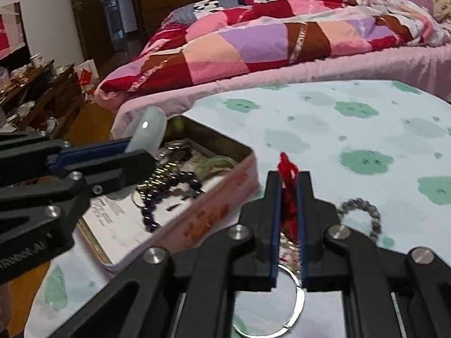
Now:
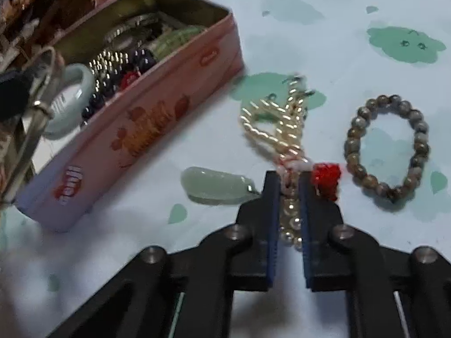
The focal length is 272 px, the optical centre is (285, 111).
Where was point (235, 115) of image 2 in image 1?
hidden
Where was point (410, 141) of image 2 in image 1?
[369, 223]
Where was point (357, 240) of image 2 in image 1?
on the gripper
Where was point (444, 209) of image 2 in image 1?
hidden
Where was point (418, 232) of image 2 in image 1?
hidden
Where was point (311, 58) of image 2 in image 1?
hidden
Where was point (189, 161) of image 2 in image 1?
hidden
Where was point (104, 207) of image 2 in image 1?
hidden
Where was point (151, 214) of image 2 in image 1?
hidden
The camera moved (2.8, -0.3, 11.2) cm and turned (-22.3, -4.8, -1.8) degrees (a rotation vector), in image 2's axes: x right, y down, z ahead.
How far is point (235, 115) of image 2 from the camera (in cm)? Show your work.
Same point in image 1: hidden, so can't triangulate
Estimated depth: about 17.9 cm
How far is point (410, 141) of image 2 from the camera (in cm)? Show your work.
Same point in image 1: (369, 223)
Lens distortion: too large to triangulate
Estimated depth: about 15.1 cm
